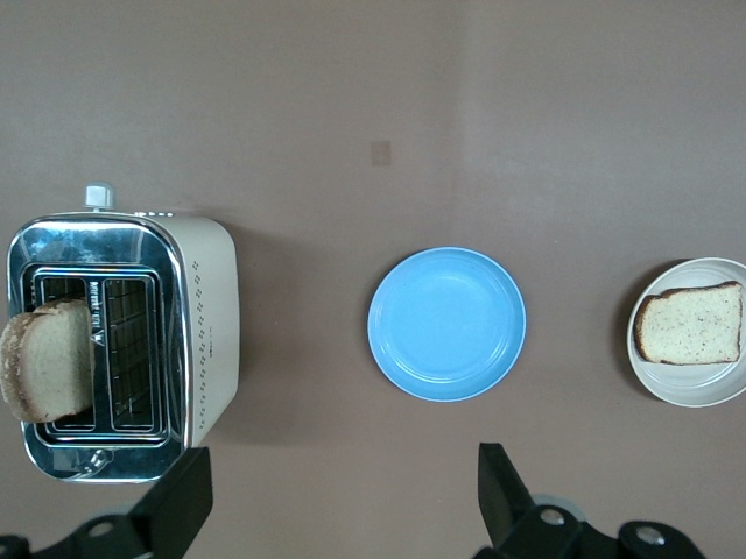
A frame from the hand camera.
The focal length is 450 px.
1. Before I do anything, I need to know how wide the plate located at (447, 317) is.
0.198 m
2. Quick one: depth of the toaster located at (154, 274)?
0.386 m
